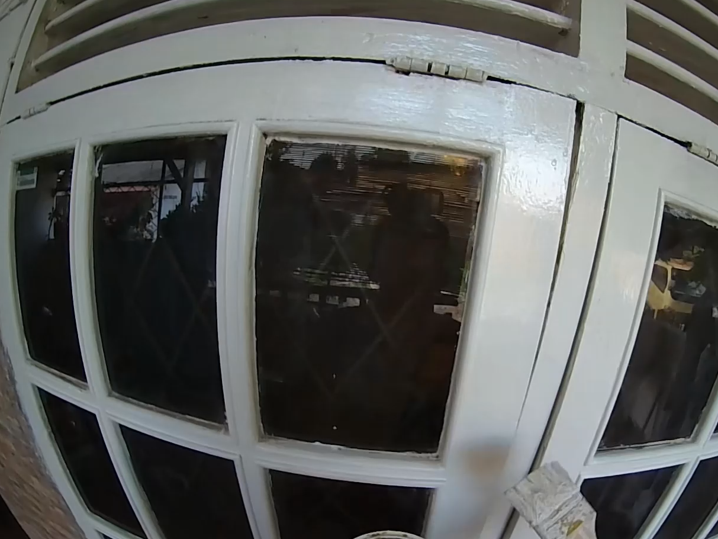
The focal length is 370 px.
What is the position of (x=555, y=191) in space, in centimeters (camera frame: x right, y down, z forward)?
(18.0, -7.7, 30.0)

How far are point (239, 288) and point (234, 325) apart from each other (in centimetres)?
4.0

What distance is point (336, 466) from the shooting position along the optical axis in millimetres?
369

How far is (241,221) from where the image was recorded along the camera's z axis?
334mm

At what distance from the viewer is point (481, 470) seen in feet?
1.175

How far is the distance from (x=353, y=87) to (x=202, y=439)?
42.3cm

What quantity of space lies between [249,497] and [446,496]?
0.842 ft

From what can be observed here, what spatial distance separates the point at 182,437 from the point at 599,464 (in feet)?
1.767

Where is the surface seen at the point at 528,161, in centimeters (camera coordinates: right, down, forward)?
(15.0, -10.2, 29.7)

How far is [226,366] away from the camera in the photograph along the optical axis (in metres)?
0.364

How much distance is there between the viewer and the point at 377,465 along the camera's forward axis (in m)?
0.365

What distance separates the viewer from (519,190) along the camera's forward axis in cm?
30.2

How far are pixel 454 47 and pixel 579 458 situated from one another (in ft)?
1.602

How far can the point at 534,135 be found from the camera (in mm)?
293

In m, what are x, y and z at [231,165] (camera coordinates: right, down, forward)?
(-0.125, -0.099, 0.327)

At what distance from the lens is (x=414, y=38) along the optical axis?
0.955 ft

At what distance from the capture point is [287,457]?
1.228ft
